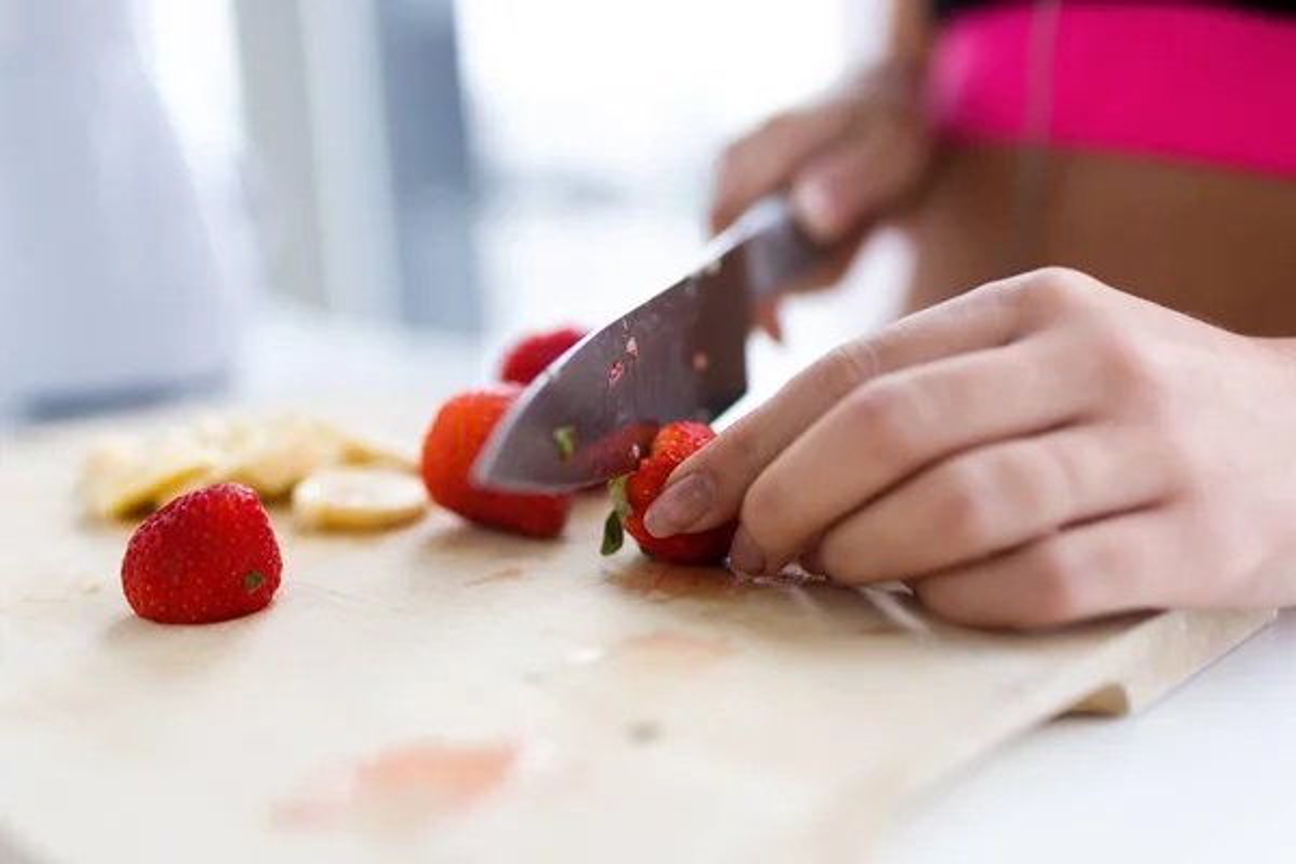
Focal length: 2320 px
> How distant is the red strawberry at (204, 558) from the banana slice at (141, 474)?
4.2 inches
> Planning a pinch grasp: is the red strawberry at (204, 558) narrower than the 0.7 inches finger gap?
No
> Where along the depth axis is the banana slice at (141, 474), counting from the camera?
25.9 inches
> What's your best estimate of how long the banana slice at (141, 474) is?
1.5 inches
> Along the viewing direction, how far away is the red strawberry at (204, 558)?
22.0 inches
